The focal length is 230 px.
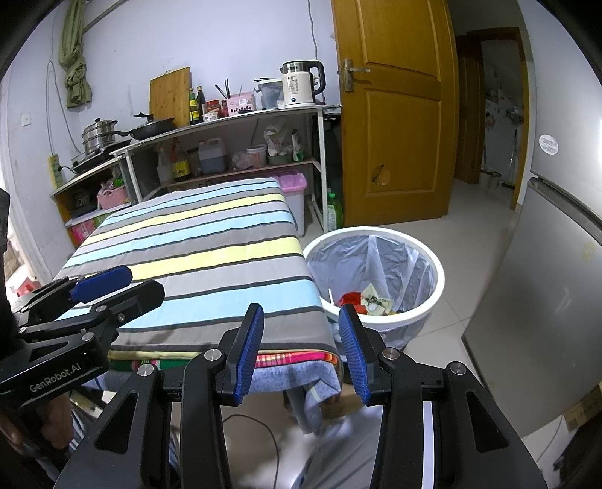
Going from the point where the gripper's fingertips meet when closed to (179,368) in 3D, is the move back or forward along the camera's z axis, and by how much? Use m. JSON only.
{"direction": "back", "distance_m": 0.059}

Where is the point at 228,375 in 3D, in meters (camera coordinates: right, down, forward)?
(-0.024, 0.042, 0.068)

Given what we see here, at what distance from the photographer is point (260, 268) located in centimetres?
30.3

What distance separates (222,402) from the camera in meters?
0.062

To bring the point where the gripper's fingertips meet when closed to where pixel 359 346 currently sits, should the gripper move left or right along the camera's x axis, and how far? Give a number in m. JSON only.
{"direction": "right", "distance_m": 0.022}

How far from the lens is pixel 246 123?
50.82 inches

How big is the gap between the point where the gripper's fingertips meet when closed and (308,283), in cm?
14.7

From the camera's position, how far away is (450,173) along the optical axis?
126.4cm

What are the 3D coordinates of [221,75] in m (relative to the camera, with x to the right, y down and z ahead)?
(-0.491, -1.115, 1.079)

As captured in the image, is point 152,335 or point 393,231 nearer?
point 152,335

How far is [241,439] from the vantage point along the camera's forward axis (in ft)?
1.612

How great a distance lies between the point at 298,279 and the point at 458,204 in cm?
200.4

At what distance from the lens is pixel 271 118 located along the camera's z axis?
3.707 feet

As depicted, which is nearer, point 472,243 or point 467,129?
point 472,243

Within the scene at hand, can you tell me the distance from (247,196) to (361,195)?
89.5 cm

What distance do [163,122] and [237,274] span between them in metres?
1.206

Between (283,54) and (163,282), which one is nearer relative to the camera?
(163,282)

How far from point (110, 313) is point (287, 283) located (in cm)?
20.5

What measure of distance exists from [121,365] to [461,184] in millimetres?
2903

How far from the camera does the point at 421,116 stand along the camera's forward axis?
1.025 metres

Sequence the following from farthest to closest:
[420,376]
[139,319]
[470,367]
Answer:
[470,367]
[139,319]
[420,376]

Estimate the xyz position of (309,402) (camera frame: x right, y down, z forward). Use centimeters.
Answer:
(1.2, 16.4, 21.4)

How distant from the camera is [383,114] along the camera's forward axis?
101.2 cm

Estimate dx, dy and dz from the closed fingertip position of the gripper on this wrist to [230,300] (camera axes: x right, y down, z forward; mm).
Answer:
(-80, 19, 128)

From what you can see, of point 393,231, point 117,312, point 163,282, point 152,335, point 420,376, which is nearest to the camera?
point 420,376

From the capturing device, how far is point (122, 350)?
0.588 feet
